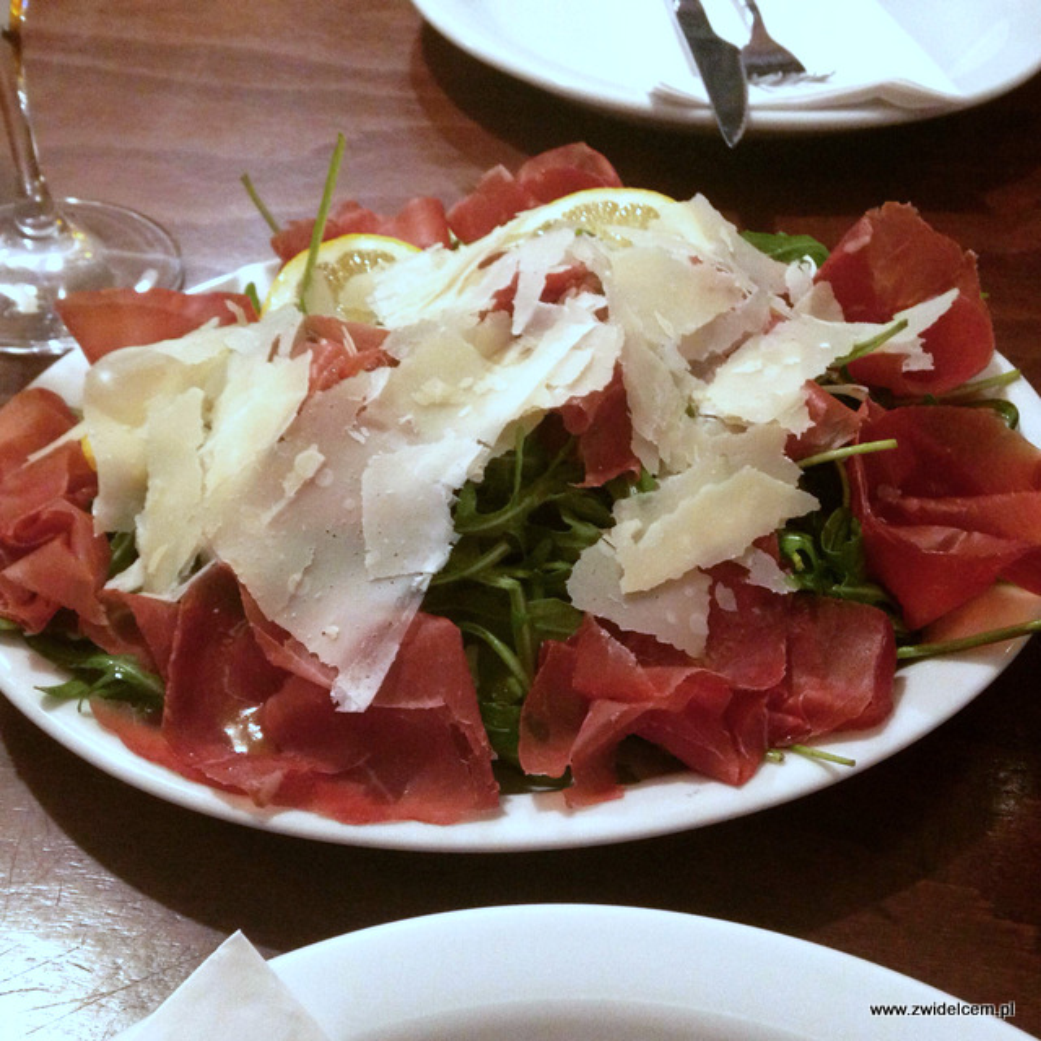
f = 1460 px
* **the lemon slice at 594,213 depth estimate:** 41.5 cm.
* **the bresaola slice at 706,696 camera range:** 31.8 cm.
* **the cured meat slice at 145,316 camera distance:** 39.0 cm.
